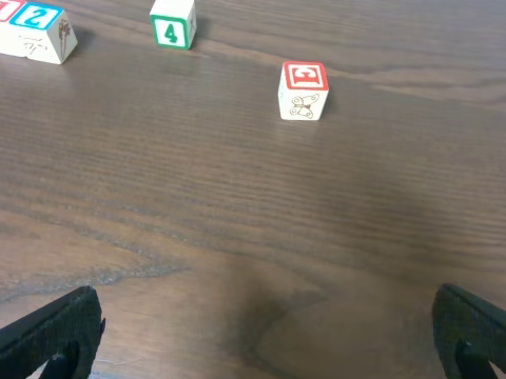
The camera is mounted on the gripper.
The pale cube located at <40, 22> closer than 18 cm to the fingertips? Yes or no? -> No
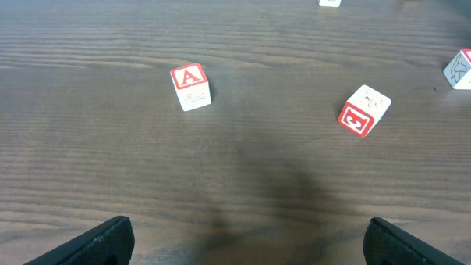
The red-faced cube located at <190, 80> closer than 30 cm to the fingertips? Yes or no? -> Yes
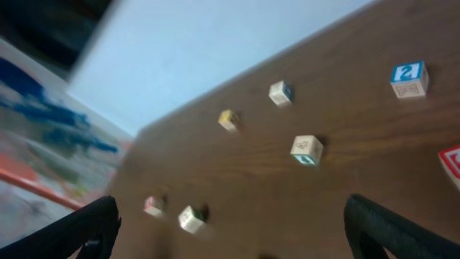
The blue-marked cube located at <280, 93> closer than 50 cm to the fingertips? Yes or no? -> Yes
